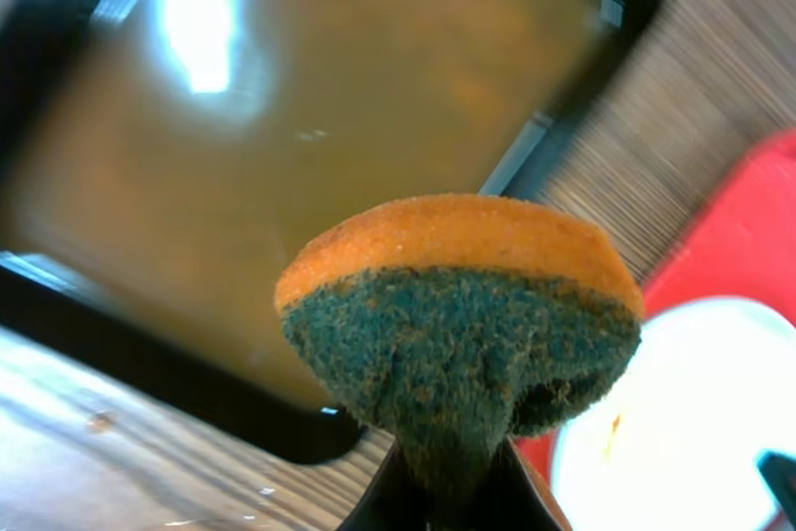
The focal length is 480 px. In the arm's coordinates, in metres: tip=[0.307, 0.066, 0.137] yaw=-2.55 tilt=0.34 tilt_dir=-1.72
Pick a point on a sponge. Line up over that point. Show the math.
Sponge: pixel (459, 303)
Going straight down, the gripper lands at: (382, 275)
Error right in the image ≈ -0.004 m
Error up in the image ≈ 0.034 m (measured parallel to the ground, though from here the point appears below the landing spot)
Image right, in the arm's axes = (cos(yaw), sin(yaw)) = (cos(-2.55), sin(-2.55)) = (-0.830, -0.558)
Image up, in the arm's axes = (-sin(yaw), cos(yaw)) = (0.558, -0.830)
Move = error right × image right + error up × image up = -0.004 × (-0.830, -0.558) + 0.034 × (0.558, -0.830) = (0.022, -0.026) m
New position = tip + move = (0.307, 0.066) + (0.022, -0.026) = (0.329, 0.040) m
Length of the move = √(0.022² + (-0.026)²) = 0.034 m
Lined up before moving (within 0.02 m)? 0.034 ≥ 0.02, so no
